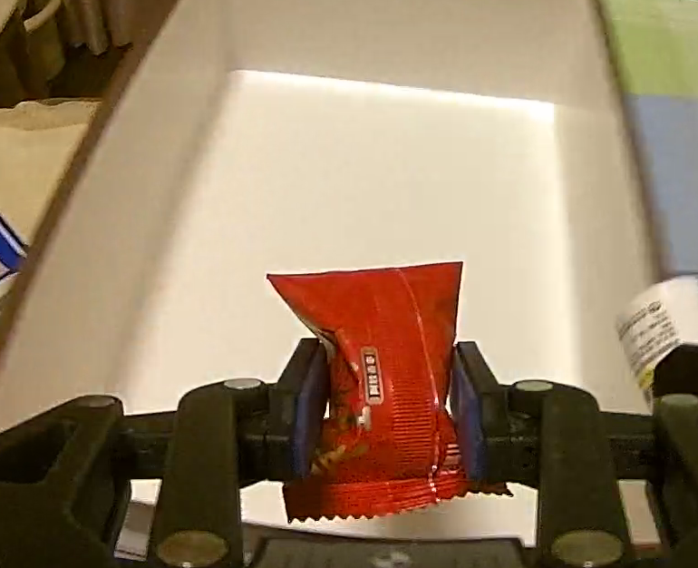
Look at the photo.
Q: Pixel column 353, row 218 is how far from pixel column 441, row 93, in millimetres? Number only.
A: 130
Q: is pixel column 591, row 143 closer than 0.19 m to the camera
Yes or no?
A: No.
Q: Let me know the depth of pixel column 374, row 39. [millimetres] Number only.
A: 433
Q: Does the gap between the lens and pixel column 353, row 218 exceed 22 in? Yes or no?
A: No.
